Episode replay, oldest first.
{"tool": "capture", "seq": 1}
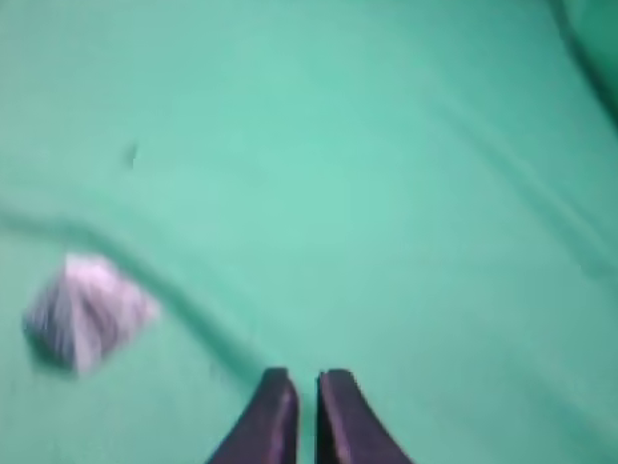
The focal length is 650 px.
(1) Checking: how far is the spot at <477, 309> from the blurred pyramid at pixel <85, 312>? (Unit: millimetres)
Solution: 234 mm
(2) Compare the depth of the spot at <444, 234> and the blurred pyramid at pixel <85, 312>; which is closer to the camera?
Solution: the blurred pyramid at pixel <85, 312>
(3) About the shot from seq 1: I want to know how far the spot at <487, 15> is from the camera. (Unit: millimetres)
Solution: 627 mm
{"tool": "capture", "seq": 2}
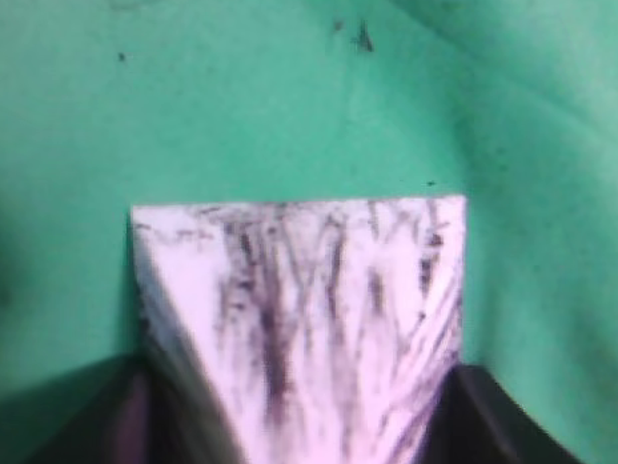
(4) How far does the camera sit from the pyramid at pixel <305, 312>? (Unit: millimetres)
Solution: 100 mm
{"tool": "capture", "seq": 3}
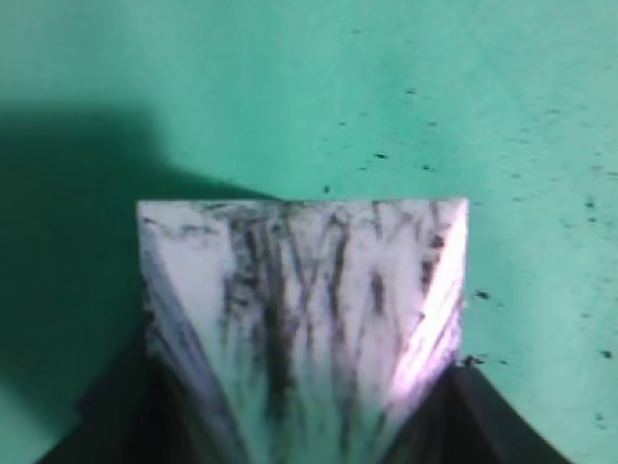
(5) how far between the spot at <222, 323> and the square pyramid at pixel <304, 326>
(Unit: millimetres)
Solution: 14 mm
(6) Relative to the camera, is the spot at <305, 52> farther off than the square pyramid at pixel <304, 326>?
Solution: yes
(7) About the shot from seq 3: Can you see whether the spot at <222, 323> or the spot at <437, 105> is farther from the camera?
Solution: the spot at <437, 105>
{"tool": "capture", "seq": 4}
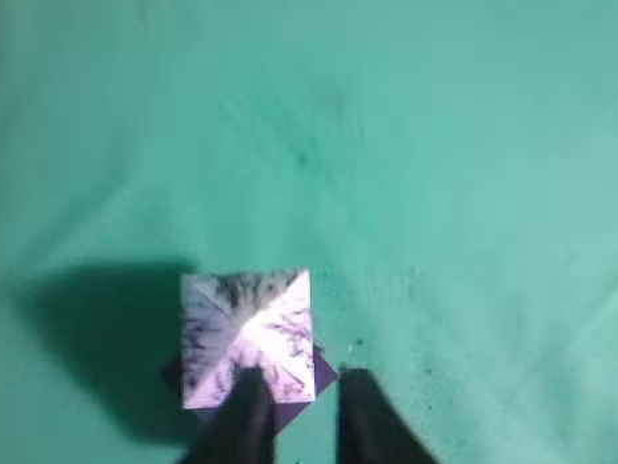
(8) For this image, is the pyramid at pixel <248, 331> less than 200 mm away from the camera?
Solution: no
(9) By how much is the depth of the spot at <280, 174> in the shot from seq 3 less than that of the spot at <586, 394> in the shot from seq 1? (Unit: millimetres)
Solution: 178 mm
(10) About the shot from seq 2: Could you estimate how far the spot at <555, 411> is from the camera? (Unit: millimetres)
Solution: 137 mm
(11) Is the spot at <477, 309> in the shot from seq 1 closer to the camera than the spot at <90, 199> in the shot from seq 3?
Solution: no
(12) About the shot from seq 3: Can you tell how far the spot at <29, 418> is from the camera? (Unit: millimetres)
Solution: 200 mm
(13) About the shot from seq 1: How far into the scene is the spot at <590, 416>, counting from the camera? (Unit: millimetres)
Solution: 365 mm
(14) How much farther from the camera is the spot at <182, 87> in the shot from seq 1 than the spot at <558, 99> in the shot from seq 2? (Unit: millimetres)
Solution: 444 mm
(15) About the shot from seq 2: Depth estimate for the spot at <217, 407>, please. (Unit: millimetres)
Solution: 96 mm
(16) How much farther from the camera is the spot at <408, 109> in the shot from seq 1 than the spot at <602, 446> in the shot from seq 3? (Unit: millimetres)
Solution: 334 mm
